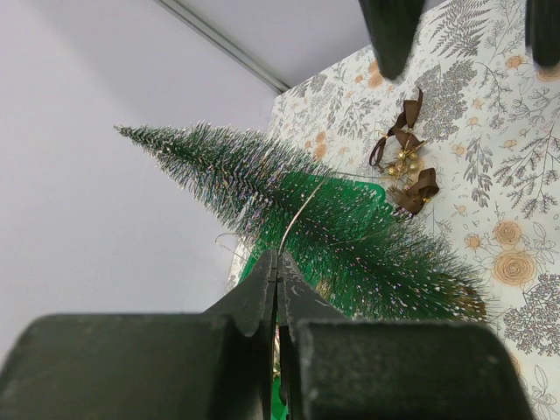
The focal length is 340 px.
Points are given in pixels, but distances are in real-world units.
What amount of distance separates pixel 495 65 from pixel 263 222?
0.442m

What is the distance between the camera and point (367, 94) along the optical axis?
0.678 meters

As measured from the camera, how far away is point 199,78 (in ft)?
2.698

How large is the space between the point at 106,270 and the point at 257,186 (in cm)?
50.9

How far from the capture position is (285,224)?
10.76 inches

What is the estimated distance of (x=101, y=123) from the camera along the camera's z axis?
669mm

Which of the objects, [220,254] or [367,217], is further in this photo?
[220,254]

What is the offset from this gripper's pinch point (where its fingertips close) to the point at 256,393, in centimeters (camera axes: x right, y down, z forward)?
(-0.3, 1.4, -8.6)

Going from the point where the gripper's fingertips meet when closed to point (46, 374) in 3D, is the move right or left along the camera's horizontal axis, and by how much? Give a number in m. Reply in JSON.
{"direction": "left", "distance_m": 0.019}

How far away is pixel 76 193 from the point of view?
62.9cm

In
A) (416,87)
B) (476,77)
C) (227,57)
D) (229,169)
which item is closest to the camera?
(229,169)

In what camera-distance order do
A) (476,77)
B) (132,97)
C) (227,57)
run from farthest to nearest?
(227,57)
(132,97)
(476,77)

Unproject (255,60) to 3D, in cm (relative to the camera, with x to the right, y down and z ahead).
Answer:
(-7.0, -40.7, 90.7)

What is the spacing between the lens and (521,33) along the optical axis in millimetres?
472

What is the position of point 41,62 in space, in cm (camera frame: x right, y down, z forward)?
(-43.6, -27.4, 61.4)

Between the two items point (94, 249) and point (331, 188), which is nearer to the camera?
point (331, 188)

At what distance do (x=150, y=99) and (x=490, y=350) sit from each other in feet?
2.666

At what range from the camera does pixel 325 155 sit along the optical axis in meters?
0.707

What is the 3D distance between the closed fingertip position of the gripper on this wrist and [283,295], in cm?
5.6

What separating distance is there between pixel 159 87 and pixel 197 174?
1.896ft

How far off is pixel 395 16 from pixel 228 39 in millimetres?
784

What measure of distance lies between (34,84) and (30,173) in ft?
0.534

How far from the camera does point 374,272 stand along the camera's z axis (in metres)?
0.278

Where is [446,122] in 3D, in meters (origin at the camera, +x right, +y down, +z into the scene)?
(0.250, -0.136, 0.512)

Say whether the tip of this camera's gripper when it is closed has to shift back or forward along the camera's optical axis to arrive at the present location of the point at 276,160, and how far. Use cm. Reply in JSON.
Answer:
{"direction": "forward", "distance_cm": 11.8}

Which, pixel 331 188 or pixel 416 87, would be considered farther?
pixel 416 87

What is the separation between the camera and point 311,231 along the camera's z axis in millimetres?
270
